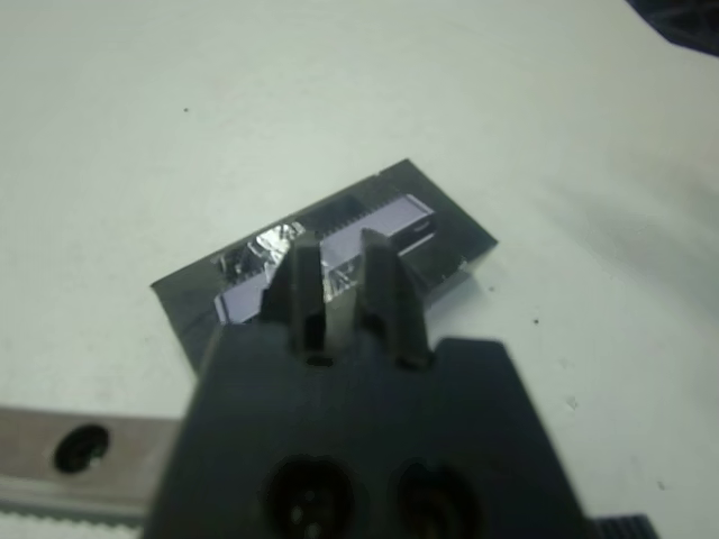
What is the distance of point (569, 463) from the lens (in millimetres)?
102

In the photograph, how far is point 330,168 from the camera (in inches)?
6.27

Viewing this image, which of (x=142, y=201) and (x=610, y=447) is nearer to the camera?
(x=610, y=447)

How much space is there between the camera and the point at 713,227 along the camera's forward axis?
15.4 centimetres

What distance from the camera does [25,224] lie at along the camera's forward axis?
134 mm

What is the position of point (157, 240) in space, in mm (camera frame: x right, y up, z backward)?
(-74, 12, -134)

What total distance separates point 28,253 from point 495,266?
7.33 inches

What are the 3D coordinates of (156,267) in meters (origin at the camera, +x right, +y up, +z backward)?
(-0.071, 0.001, -0.128)

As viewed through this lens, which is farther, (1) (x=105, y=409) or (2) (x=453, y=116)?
(2) (x=453, y=116)

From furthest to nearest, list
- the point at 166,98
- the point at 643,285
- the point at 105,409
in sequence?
1. the point at 166,98
2. the point at 643,285
3. the point at 105,409

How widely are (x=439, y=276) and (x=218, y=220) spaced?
93 mm

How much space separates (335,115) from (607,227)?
0.14 meters

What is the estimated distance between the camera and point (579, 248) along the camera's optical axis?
142 mm

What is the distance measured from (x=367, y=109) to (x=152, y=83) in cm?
12.1

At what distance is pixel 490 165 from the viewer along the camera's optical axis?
164mm

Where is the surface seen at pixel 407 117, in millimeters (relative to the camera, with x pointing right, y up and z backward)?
(37, 84, -180)

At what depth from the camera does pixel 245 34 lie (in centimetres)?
21.3

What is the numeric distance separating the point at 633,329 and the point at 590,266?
0.03m

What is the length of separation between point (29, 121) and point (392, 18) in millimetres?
230

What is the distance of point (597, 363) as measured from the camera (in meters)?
0.12

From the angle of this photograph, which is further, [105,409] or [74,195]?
[74,195]

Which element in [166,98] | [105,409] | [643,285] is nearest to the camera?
[105,409]

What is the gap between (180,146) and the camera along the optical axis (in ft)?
0.53
